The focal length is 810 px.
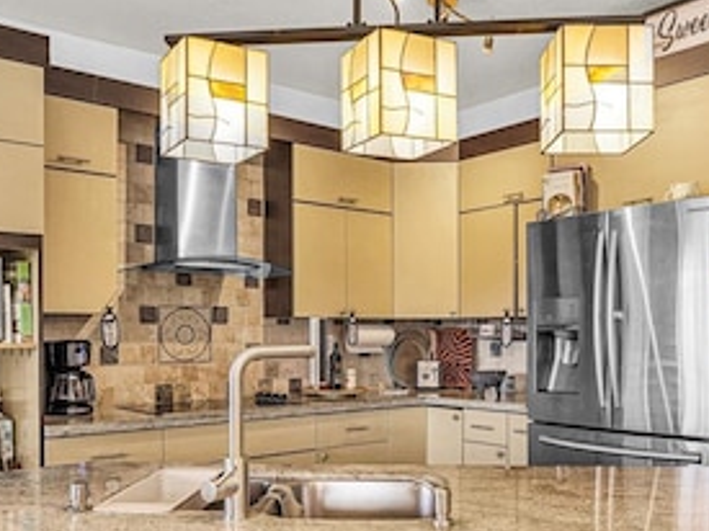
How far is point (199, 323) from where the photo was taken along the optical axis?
418cm

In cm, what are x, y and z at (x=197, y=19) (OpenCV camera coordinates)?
(-68, -105, 358)

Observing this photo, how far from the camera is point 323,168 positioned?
14.4 ft

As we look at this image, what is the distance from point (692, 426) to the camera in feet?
9.51

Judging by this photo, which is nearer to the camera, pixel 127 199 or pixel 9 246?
pixel 9 246

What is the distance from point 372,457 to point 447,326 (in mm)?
1082

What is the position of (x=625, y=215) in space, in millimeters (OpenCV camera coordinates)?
(1076, -194, 3193)

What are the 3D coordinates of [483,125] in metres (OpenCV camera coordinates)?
(0.78, -0.83, 4.88)

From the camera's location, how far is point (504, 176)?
433 cm

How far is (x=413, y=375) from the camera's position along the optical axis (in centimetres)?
491

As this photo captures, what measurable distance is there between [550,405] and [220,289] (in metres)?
1.83

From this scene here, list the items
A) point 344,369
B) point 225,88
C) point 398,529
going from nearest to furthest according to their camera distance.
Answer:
1. point 398,529
2. point 225,88
3. point 344,369

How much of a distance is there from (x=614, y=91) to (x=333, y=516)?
1154 millimetres

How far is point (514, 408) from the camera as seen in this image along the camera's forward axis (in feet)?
12.6

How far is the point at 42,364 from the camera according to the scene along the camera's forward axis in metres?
3.21

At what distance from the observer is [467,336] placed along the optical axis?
4.84m

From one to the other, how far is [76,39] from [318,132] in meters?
1.26

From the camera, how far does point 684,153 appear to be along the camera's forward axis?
3297 millimetres

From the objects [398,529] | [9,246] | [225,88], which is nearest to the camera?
[398,529]

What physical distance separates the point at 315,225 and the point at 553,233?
133 centimetres

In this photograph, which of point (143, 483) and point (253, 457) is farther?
point (253, 457)

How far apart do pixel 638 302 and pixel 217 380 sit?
215 cm

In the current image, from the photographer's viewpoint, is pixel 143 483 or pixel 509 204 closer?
pixel 143 483
